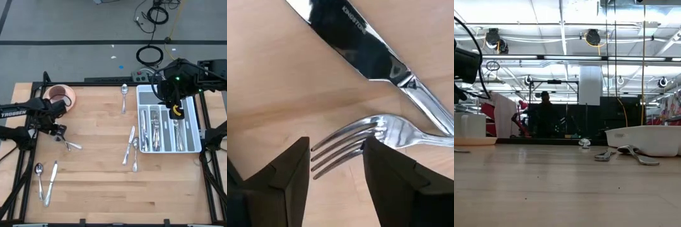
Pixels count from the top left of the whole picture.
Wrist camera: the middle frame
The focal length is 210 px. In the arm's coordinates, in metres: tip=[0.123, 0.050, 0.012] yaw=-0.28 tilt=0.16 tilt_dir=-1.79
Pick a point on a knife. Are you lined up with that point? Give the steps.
Knife: at (369, 54)
Spot straight below the gripper: (334, 123)
Offset right in the image: about 0.017 m
Offset up in the image: about 0.042 m
Image right, in the arm's axes = (cos(yaw), sin(yaw)) = (cos(-0.28), sin(-0.28)) = (0.961, -0.276)
Image up, in the arm's axes = (-sin(yaw), cos(yaw)) = (0.276, 0.961)
Move = offset right * image right + offset up * image up = 0.017 * (0.961, -0.276) + 0.042 * (0.276, 0.961) = (0.028, 0.036) m
Target = tip + move = (0.123, 0.050) + (0.028, 0.036) = (0.151, 0.086) m
Length of the move = sqrt(0.028^2 + 0.036^2) = 0.046 m
Lined up (within 0.02 m)? 0.046 >= 0.02, so no
